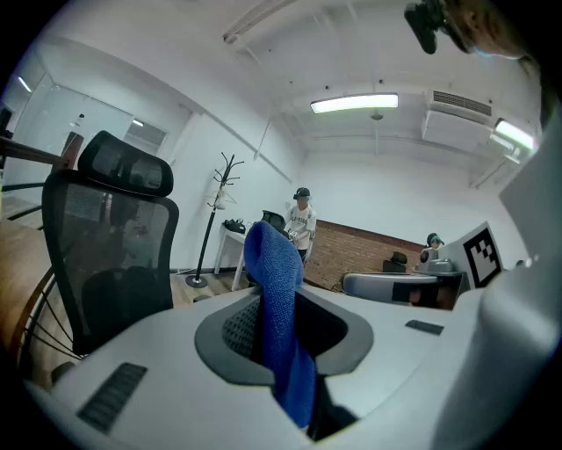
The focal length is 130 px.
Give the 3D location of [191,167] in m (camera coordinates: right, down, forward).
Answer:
(-1.068, -0.687, 1.384)

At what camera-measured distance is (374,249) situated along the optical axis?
7.227 ft

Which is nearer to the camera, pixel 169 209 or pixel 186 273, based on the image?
pixel 169 209

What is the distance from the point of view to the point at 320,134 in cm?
252.3

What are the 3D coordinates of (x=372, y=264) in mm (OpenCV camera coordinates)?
(1777, 790, 2166)

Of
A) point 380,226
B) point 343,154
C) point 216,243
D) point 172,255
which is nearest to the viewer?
point 172,255

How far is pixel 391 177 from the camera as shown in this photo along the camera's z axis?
218.3 centimetres

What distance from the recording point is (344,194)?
2638mm

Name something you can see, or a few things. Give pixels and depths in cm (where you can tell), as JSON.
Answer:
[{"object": "blue cloth", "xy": [277, 308], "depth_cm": 8.1}, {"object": "chair", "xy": [104, 255]}]

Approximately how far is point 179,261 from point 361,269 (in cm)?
304.3

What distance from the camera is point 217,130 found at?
148.2 centimetres

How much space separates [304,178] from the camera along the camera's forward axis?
315.5cm

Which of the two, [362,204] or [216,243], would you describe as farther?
[362,204]

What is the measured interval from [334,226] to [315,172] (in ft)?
4.479

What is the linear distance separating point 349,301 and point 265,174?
2.512 metres

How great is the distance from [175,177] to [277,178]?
1839mm

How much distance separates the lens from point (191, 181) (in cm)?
143.0

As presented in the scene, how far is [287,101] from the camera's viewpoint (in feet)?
6.342
